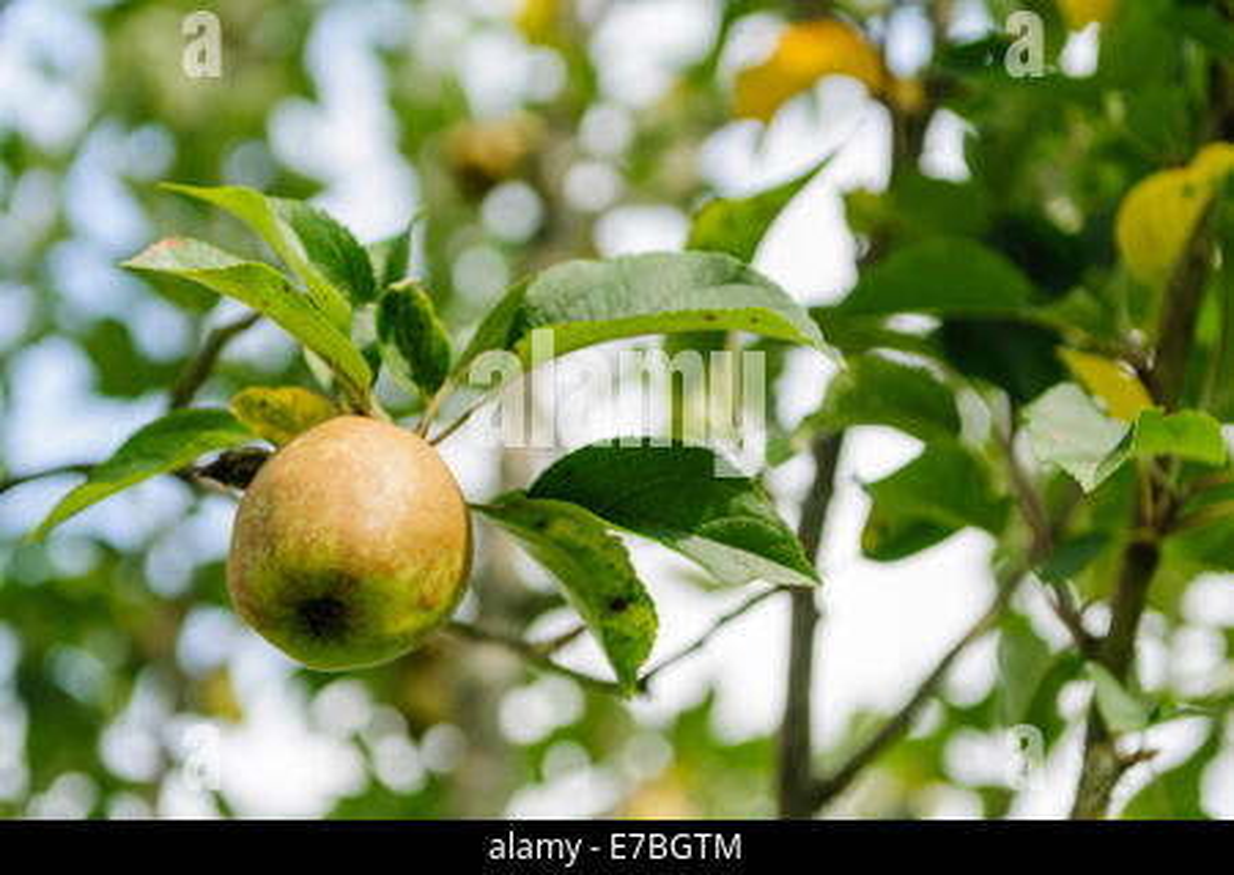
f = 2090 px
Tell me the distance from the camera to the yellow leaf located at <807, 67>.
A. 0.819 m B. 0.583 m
A
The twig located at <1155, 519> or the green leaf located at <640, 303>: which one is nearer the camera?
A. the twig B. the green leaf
B
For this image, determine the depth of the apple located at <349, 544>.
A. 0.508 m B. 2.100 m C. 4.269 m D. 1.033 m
A
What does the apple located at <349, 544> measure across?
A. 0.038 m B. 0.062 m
B
